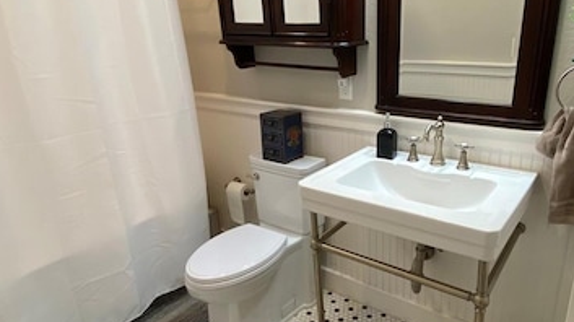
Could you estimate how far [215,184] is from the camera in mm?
2392

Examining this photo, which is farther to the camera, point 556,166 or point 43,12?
point 43,12

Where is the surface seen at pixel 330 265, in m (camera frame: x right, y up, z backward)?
(0.22, -0.50, -2.00)

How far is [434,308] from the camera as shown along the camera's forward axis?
168cm

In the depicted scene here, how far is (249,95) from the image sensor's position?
2020 mm

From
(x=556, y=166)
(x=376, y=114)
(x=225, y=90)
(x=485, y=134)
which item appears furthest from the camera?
(x=225, y=90)

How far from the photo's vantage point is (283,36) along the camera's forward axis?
1611mm

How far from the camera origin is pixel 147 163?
184 centimetres

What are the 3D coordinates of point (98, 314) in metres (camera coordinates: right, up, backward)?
(-0.75, -0.62, -1.78)

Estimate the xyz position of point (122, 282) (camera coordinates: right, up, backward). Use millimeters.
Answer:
(-667, -502, -1818)

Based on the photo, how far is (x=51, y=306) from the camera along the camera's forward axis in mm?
1649

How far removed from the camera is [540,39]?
3.82 ft

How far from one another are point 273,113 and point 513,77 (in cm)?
92

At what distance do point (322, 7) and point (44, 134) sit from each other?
1.05 metres

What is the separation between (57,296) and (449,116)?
5.16ft

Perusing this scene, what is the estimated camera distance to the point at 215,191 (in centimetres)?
241

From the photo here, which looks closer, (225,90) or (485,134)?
(485,134)

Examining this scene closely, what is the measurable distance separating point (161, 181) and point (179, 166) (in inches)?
4.1

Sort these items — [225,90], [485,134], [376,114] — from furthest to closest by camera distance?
[225,90] → [376,114] → [485,134]

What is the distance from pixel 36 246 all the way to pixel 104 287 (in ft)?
1.07

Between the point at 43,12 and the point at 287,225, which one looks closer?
the point at 43,12

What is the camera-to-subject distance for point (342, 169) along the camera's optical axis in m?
1.41

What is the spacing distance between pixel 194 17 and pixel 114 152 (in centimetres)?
80
